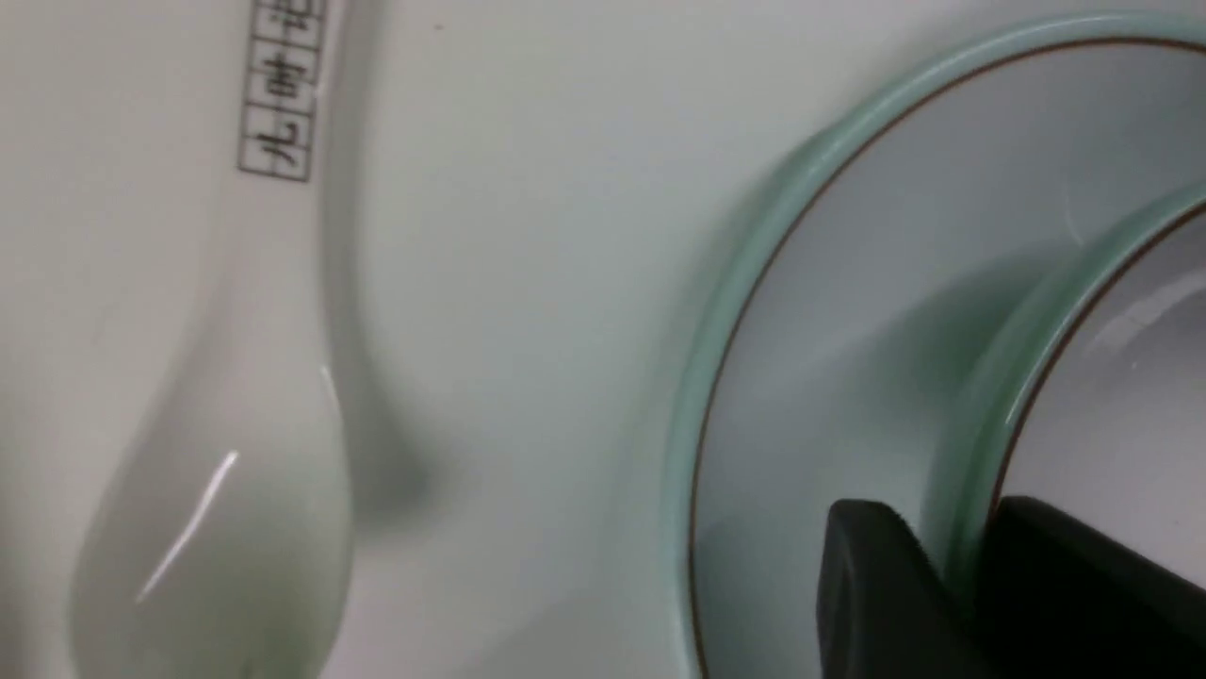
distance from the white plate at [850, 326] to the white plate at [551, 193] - 54 millimetres
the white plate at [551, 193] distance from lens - 140 millimetres
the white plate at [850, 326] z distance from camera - 140 millimetres
